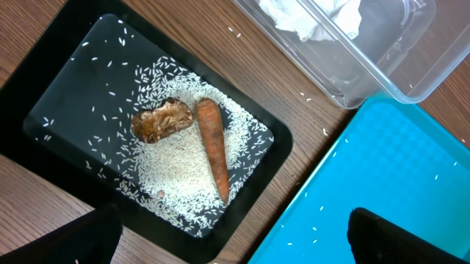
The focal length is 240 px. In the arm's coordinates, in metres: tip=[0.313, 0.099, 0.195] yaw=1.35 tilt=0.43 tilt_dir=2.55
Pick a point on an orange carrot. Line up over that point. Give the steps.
Orange carrot: at (214, 149)
Going straight down, the gripper lands at: (209, 153)
Error right in the picture ≈ 0.005 m
Error up in the picture ≈ 0.004 m
Picture right, in the arm's axes = (cos(yaw), sin(yaw)) = (cos(1.35), sin(1.35)) = (0.219, 0.976)
Picture up, in the arm's axes = (-sin(yaw), cos(yaw)) = (-0.976, 0.219)
Move = error right × picture right + error up × picture up = 0.005 × (0.219, 0.976) + 0.004 × (-0.976, 0.219) = (-0.003, 0.006) m
Goal = tip + move = (0.313, 0.099) + (-0.003, 0.006) = (0.310, 0.105) m
Distance to move = √((-0.003)² + 0.006²) = 0.007 m
Lined up before the move (within 0.02 m)? 0.007 < 0.02, so yes
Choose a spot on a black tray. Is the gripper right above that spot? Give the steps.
Black tray: at (67, 81)
Going straight down, the gripper lands at: (209, 153)
Error right in the picture ≈ -0.155 m
Error up in the picture ≈ 0.079 m
Picture right, in the arm's axes = (cos(yaw), sin(yaw)) = (cos(1.35), sin(1.35)) = (0.219, 0.976)
Picture up, in the arm's axes = (-sin(yaw), cos(yaw)) = (-0.976, 0.219)
Move = error right × picture right + error up × picture up = -0.155 × (0.219, 0.976) + 0.079 × (-0.976, 0.219) = (-0.111, -0.134) m
Goal = tip + move = (0.313, 0.099) + (-0.111, -0.134) = (0.202, -0.035) m
Distance to move = √((-0.111)² + (-0.134)²) = 0.174 m
Lined up (within 0.02 m)? 0.174 ≥ 0.02, so no
